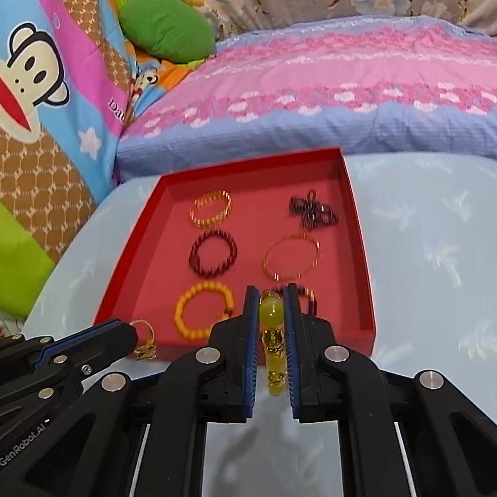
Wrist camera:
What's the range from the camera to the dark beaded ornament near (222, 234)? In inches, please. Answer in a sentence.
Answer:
It's 13.8 inches away.
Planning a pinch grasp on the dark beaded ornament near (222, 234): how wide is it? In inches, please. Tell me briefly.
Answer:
2.3 inches, roughly.
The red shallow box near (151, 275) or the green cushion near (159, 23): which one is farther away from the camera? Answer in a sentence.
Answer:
That would be the green cushion.
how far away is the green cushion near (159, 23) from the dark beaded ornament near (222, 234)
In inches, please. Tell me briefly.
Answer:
31.0 inches or so.
